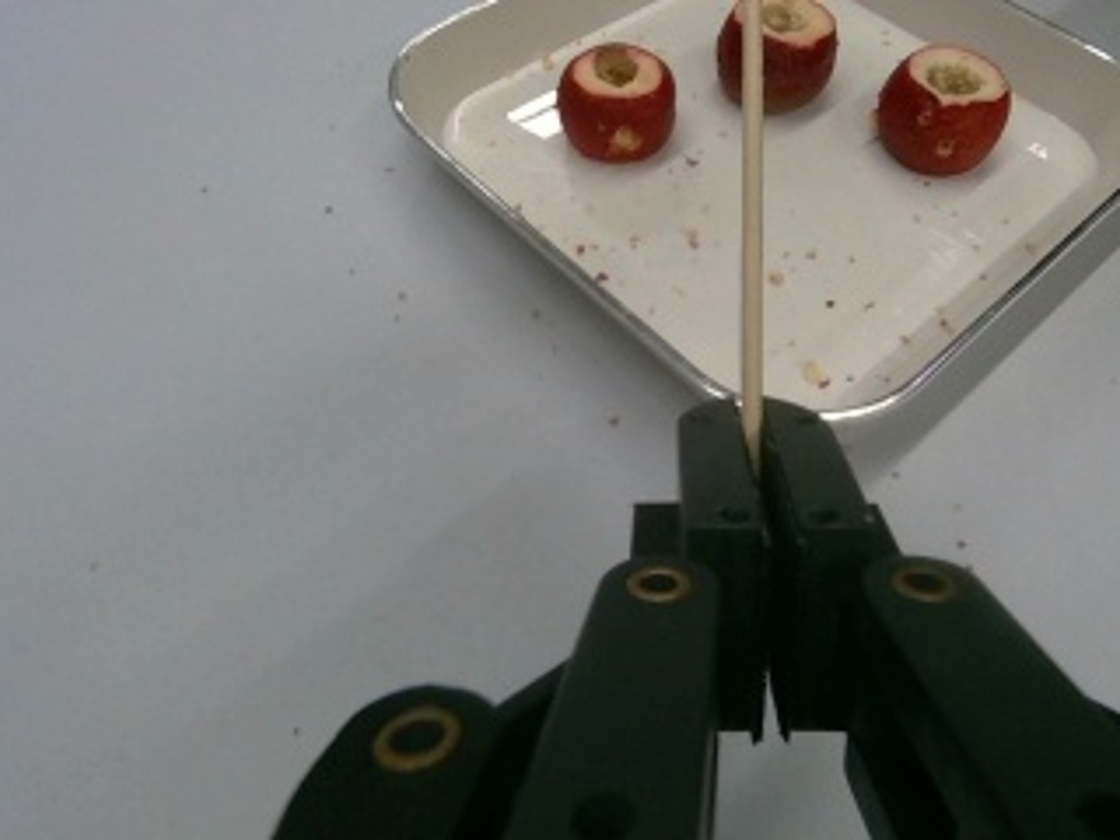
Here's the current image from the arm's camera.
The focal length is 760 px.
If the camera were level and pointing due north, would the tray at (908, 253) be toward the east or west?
East.
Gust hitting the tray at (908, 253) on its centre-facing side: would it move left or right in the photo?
Right.
